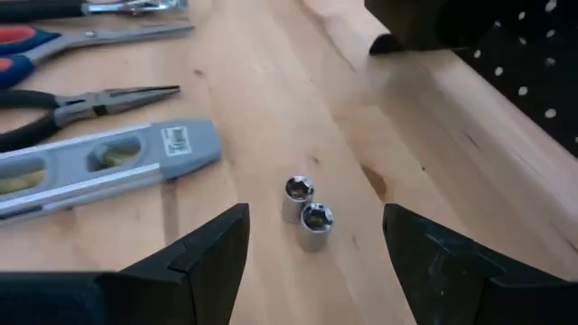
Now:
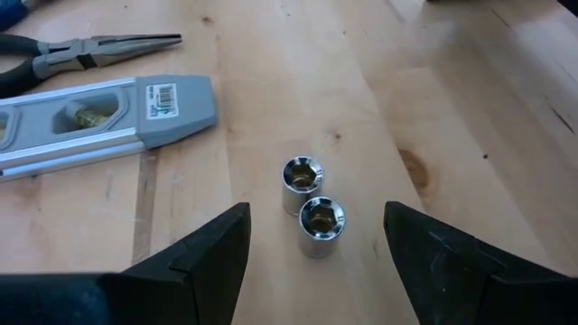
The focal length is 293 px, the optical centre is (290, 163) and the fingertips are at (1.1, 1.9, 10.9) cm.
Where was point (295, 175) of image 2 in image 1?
[293, 190]
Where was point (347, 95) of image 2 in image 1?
[319, 129]
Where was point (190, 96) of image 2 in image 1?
[198, 135]
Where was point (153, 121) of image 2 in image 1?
[171, 157]
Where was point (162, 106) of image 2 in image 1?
[176, 144]
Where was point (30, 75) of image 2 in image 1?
[51, 125]
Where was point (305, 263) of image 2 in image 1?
[304, 257]
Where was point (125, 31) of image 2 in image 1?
[129, 83]
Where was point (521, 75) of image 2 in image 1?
[443, 110]
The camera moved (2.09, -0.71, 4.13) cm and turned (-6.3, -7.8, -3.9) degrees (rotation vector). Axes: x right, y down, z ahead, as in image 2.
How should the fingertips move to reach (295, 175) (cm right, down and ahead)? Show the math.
In image 1: (293, 190)
Lens distortion: small
Corrected for the turn = (293, 190) rotated by (6.3, 7.8, 3.9) degrees = (332, 159)
Disparity in x = 332 - 295 = 37 px
Pixels from centre = 332 - 290 = 42 px
Depth = (focal length * move right - pixels from centre * move ahead) / disparity = (293 * 2.09 - 42 * 4.13) / 37 = (612.37 - 173.46) / 37 = 438.91 / 37 = 11.9 cm
Right of the camera = (x - centre x) * depth / focal length = (295 - 290) * 11.9 / 293 = 0.2 cm
Down from the camera = (y - centre y) * depth / focal length = (175 - 163) * 11.9 / 293 = 0.5 cm
From the fingertips = (right, down, depth) - fingertips = (0.2, 0.5, 11.9) - (1.1, 1.9, 10.9) = (-0.9, -1.4, 1.0) cm
Between the fingers? maybe
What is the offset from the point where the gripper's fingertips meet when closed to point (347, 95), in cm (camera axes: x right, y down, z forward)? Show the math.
In image 1: (319, 129)
Lens distortion: small
Corrected for the turn = (319, 129) rotated by (6.3, 7.8, 3.9) degrees = (365, 98)
Disparity in x = 365 - 347 = 18 px
Pixels from centre = 365 - 290 = 75 px
Depth = (focal length * move right - pixels from centre * move ahead) / disparity = (293 * 2.09 - 75 * 4.13) / 18 = (612.37 - 309.75) / 18 = 302.62 / 18 = 16.8 cm
Right of the camera = (x - centre x) * depth / focal length = (347 - 290) * 16.8 / 293 = 3.3 cm
Down from the camera = (y - centre y) * depth / focal length = (95 - 163) * 16.8 / 293 = -3.9 cm
From the fingertips = (right, down, depth) - fingertips = (3.3, -3.9, 16.8) - (1.1, 1.9, 10.9) = (2.2, -5.8, 5.9) cm
Between the fingers? no
